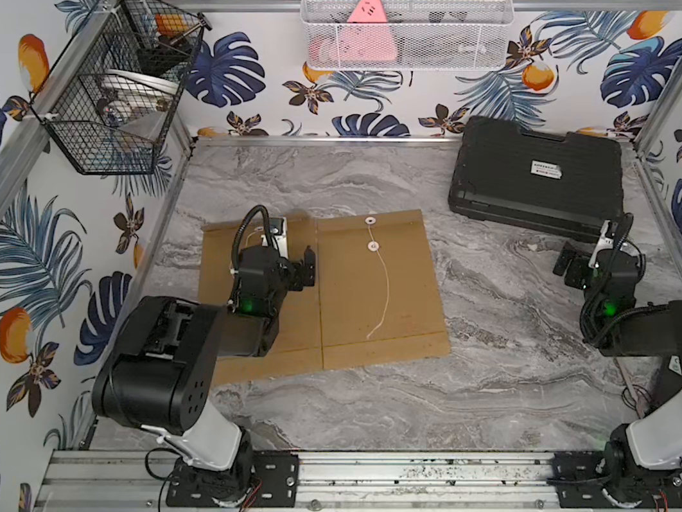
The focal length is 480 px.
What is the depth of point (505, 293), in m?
0.97
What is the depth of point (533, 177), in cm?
107.4
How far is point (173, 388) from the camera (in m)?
0.46
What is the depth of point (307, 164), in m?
1.20
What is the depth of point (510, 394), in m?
0.85
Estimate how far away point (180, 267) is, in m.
1.01
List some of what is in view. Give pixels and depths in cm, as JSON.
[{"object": "black plastic tool case", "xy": [573, 183], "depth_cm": 107.2}]
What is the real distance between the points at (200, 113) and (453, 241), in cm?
71.8
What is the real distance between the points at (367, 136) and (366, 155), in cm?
8.4
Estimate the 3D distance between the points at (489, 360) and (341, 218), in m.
0.44
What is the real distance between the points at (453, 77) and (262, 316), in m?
0.70
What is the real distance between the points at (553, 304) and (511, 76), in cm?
52.7
